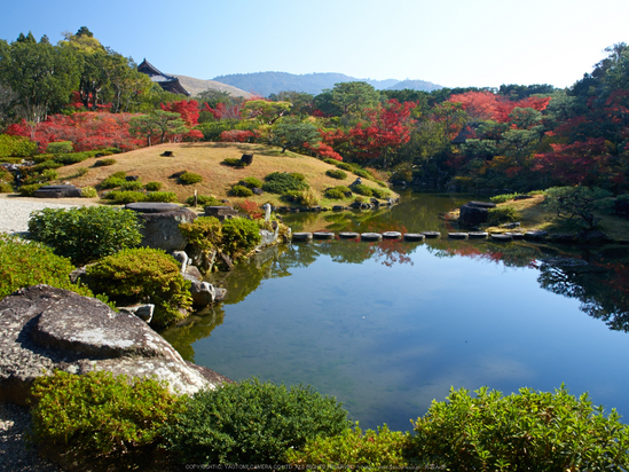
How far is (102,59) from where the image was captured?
42588 mm

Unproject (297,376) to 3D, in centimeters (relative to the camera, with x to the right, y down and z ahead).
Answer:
(-22, 182, 538)

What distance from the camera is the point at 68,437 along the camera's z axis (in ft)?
9.65

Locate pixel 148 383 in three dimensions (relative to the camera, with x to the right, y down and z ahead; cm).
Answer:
(-135, 120, 337)

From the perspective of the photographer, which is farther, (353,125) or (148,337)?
(353,125)

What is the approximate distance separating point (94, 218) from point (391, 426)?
6.47 meters

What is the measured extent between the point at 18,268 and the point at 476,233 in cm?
1450

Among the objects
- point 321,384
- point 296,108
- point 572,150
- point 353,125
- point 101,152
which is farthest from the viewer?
point 296,108

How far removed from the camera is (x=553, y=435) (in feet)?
7.75

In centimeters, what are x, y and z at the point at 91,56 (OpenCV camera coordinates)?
(-2335, -1875, 4321)

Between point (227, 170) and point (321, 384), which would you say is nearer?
point (321, 384)

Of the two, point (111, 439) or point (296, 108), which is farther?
point (296, 108)

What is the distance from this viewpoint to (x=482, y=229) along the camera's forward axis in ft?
55.9

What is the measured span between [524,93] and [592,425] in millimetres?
64635

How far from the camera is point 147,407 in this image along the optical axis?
3.17m

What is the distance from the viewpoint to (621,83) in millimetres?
25704

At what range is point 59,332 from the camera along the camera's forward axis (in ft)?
12.8

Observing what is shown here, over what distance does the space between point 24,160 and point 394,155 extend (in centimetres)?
2802

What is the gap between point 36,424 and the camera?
3009 mm

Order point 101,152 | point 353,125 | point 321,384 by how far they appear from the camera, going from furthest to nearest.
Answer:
1. point 353,125
2. point 101,152
3. point 321,384

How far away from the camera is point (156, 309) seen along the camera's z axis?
682 centimetres

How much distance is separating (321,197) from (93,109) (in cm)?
3165

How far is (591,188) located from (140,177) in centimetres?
2227
